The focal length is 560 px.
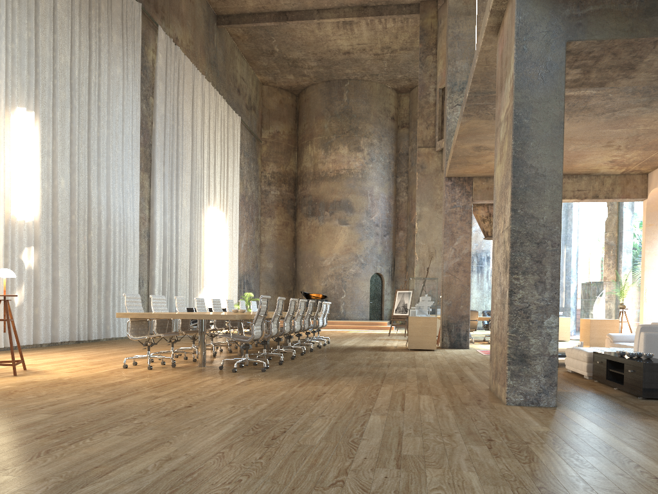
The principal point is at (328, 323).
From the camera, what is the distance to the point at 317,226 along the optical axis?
26931 millimetres

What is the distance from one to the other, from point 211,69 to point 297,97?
891 centimetres

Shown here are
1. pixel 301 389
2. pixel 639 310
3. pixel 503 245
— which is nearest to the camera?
pixel 503 245

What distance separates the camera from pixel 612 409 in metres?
5.02

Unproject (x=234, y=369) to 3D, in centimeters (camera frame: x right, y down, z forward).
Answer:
(-123, 60, 739)

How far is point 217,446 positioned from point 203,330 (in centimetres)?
474

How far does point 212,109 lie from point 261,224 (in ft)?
25.8

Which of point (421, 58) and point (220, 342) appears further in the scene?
point (421, 58)

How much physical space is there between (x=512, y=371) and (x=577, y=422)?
853 millimetres

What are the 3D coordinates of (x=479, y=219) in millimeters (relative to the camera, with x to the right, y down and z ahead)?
(5748, -3954, 21539)

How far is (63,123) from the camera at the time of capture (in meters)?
11.6

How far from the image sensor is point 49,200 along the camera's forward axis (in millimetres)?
11110

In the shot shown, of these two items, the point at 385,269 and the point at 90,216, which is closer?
the point at 90,216

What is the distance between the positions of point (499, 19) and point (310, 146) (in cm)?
2223

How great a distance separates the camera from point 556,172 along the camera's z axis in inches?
199

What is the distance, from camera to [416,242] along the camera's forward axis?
19673mm

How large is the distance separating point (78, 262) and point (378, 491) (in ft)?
37.0

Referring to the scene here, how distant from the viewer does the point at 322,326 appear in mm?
13288

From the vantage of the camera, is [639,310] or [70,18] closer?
[70,18]

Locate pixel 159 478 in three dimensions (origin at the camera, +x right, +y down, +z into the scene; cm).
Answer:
(-84, 77, 279)

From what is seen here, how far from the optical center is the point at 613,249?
638 inches

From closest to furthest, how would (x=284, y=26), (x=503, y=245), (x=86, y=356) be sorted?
(x=503, y=245) < (x=86, y=356) < (x=284, y=26)

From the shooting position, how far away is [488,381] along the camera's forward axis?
6.87m
